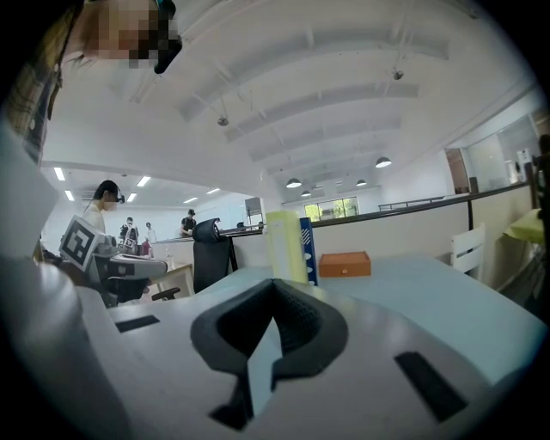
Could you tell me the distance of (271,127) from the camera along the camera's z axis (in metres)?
3.21

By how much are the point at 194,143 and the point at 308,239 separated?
10.891ft

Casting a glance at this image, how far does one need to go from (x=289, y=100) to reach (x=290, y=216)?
346.5cm

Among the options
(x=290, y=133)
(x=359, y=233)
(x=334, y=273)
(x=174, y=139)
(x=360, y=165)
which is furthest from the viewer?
(x=360, y=165)

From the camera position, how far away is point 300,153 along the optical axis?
4.40 m

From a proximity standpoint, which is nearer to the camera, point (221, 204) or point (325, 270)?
point (325, 270)

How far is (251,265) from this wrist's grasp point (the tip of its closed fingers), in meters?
0.88

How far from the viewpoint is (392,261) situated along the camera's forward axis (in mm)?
541

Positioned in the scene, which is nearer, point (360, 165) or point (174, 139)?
point (174, 139)

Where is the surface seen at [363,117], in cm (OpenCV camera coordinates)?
(240.3, -275.7, 264.2)

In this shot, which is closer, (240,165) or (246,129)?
(246,129)

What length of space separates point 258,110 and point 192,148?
69.02 inches

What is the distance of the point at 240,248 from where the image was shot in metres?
0.94

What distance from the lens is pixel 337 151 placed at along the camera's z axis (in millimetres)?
4268

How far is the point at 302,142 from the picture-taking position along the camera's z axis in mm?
3836

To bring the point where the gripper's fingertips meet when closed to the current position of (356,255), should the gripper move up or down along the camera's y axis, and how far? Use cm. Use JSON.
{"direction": "down", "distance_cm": 14.8}

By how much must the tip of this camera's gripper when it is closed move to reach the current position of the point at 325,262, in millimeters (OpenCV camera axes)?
(257, 177, 508)

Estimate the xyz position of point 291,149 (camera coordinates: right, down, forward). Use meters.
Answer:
(0.532, -2.281, 4.033)

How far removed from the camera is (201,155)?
8.796 feet

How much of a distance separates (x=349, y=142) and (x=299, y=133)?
1.79 metres

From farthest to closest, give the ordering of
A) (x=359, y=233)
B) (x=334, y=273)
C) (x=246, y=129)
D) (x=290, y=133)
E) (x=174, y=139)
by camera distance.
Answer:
(x=290, y=133)
(x=246, y=129)
(x=174, y=139)
(x=359, y=233)
(x=334, y=273)

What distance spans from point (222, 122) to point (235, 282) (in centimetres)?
246.4

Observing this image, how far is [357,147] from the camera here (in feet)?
12.80

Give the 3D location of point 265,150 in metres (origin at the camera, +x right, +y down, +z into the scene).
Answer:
(-0.341, -2.295, 4.187)

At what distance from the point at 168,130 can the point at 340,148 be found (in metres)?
5.08

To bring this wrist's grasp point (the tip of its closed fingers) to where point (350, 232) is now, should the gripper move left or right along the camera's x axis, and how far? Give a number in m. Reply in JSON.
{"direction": "right", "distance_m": 0.427}

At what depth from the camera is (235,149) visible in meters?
3.71
